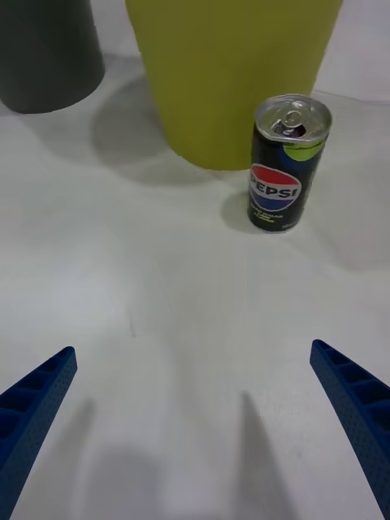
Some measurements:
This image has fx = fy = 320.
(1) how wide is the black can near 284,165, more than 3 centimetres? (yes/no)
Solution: yes
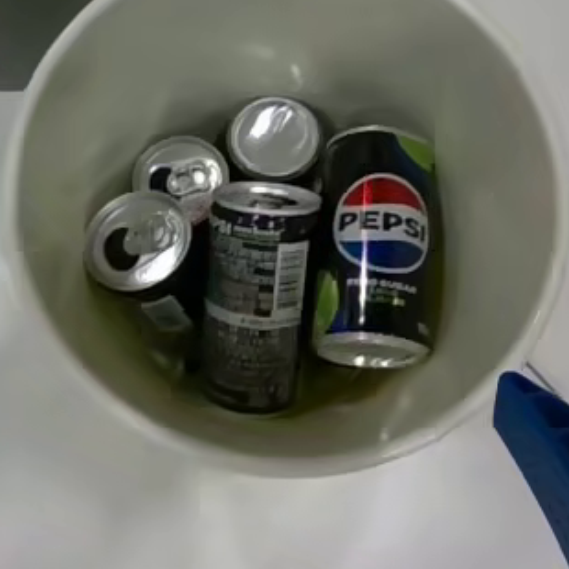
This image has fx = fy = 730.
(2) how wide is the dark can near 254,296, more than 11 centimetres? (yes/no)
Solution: no
